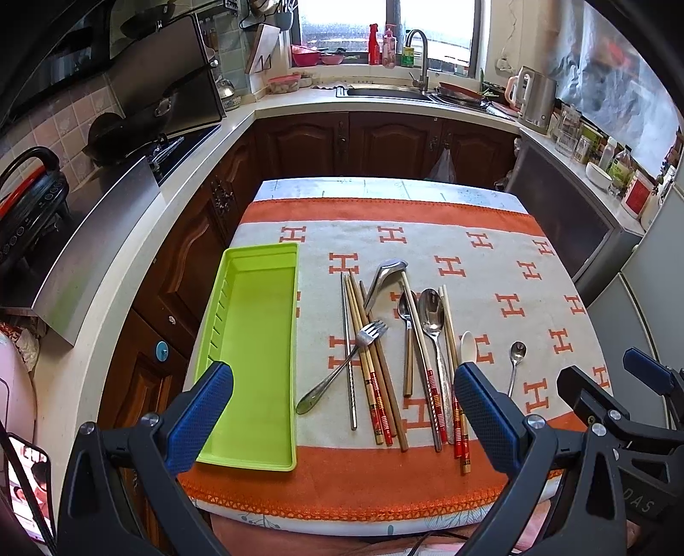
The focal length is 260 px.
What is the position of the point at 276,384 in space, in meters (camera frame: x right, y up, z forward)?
(-0.077, -0.113, 0.297)

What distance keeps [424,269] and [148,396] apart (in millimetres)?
519

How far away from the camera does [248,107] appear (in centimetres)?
81.3

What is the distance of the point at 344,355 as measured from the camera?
0.322 meters

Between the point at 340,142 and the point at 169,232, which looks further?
the point at 340,142

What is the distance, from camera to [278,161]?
96.1cm

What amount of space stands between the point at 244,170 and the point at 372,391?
0.821 meters

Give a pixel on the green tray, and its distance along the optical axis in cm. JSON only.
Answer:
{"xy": [256, 342], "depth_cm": 33.1}

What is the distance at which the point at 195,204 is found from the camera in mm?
511

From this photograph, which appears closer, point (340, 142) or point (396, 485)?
point (396, 485)

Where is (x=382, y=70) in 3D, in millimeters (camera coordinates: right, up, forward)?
(225, 1183, 1034)

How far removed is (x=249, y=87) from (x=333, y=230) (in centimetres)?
90.9

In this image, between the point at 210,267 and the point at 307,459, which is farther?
the point at 210,267

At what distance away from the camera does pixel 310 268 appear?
1.347 feet

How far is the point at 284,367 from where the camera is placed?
1.017ft

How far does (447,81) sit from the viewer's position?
1039 mm

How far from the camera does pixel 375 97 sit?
825mm

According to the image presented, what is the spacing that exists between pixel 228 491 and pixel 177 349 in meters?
0.325
